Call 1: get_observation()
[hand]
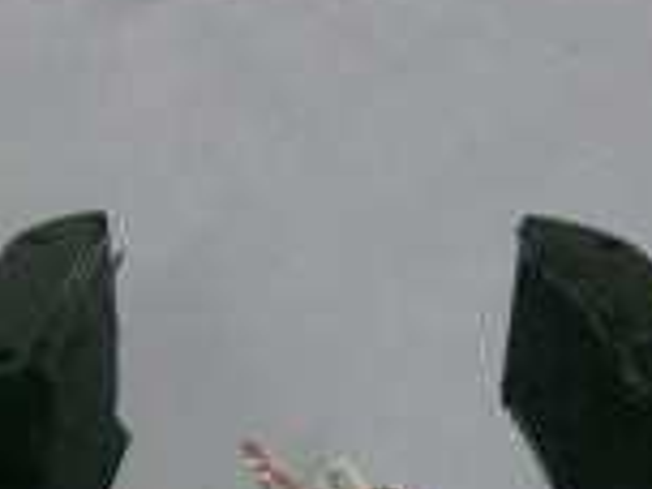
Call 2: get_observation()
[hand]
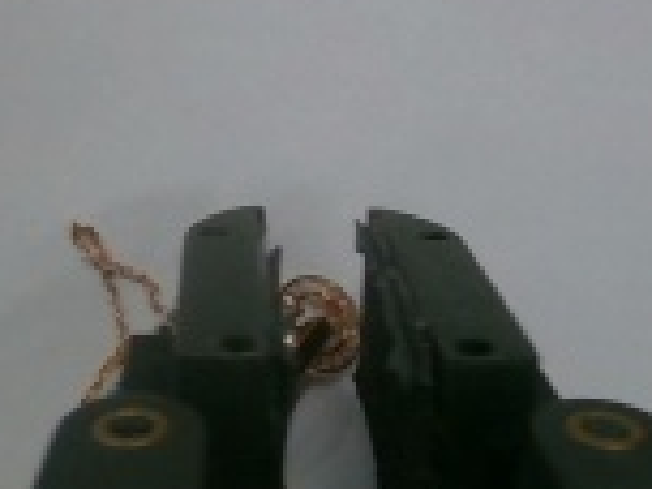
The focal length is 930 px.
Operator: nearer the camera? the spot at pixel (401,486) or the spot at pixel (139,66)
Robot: the spot at pixel (401,486)
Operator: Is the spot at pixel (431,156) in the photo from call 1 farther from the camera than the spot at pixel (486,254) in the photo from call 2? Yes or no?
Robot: yes
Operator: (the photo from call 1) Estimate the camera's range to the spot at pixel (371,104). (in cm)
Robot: 23.5 centimeters
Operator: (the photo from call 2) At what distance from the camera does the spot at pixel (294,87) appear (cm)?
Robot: 12.6 centimeters
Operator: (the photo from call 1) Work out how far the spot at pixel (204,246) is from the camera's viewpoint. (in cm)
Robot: 20.1 centimeters
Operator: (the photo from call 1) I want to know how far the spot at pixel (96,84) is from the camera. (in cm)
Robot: 21.7 centimeters
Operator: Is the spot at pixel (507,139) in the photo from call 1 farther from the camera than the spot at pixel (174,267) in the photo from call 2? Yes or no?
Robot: yes
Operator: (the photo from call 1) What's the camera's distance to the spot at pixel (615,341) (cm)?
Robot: 8.8 centimeters
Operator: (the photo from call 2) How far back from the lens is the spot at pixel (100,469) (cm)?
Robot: 6.5 centimeters
